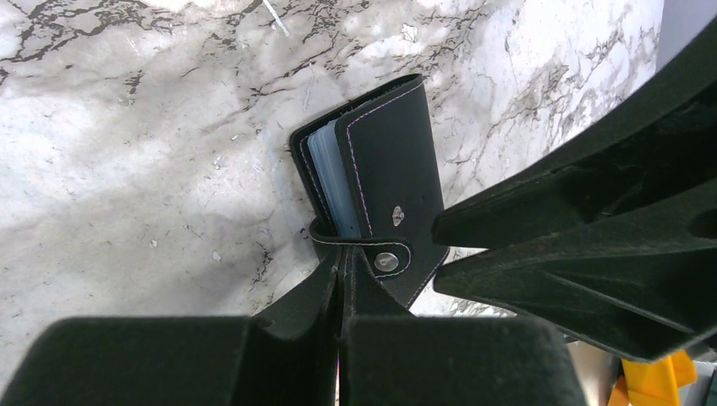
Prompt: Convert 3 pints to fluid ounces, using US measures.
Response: 48 fluid ounces

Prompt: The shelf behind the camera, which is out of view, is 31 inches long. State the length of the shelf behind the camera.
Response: The shelf is 31 inches long.

Prompt: Would you say the spot at pixel (341, 251) is behind the spot at pixel (406, 65), depth-wise, from the camera's view?
Response: No.

Prompt: Between the spot at pixel (267, 271) and the spot at pixel (524, 151), which is further from where the shot was taken?
Response: The spot at pixel (524, 151).

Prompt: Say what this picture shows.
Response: A small black card holder with light stitching and a snap strap lies on a marble-patterned surface, with black gripper parts around it.

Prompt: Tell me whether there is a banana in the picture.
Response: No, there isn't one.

Prompt: Work out which of the card holder located at (384, 161) and the spot at pixel (137, 387) is closer to the camera.
Response: The spot at pixel (137, 387).

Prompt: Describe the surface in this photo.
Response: It is a white surface with a grey and brownish marble pattern.

